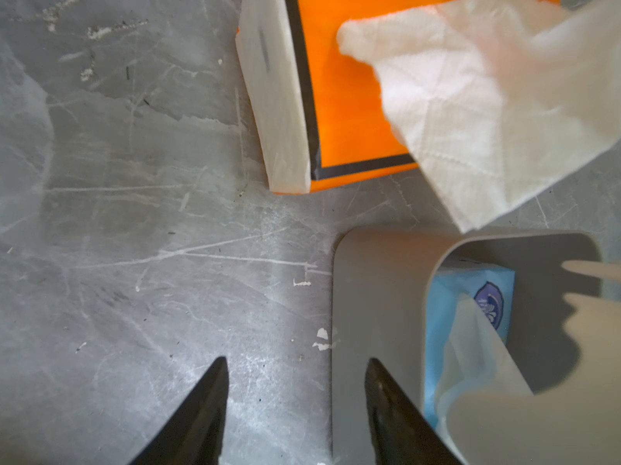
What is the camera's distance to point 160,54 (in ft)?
0.445

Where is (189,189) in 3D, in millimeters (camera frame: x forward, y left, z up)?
(148, 71, 24)

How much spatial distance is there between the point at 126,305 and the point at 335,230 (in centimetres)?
13.5

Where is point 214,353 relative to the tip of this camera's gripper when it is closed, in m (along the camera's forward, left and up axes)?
(0.065, 0.054, -0.023)

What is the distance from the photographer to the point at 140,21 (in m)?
0.131

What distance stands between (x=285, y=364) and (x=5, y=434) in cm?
15.0

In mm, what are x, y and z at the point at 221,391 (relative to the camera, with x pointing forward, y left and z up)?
(87, 31, -51)

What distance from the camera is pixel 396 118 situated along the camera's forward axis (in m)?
0.071

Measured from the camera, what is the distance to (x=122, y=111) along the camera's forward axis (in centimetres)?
13.1

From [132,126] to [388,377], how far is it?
0.163 metres

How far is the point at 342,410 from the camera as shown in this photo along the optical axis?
0.176m

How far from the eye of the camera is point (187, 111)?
0.143 m

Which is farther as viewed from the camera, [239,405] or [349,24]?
[239,405]

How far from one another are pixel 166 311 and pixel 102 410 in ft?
0.198

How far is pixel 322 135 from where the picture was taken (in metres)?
0.092

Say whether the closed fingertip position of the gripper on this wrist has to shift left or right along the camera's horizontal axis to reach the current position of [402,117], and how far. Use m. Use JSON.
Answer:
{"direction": "right", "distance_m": 0.031}

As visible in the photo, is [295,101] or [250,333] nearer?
[295,101]

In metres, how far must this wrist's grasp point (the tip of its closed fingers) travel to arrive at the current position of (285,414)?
0.113

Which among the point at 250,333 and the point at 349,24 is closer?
the point at 349,24

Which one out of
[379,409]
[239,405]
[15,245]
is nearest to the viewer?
[379,409]

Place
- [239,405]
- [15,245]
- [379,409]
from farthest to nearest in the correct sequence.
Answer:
[239,405] > [15,245] > [379,409]

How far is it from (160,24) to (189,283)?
138mm

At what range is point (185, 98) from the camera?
14.2 centimetres

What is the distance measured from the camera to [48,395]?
130mm

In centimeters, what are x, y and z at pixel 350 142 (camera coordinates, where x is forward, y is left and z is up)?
(9.6, -1.4, 3.1)

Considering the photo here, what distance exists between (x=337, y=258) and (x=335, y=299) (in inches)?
1.04

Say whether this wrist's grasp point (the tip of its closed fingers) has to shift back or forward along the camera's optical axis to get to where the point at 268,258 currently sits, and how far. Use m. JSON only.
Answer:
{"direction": "forward", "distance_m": 0.073}
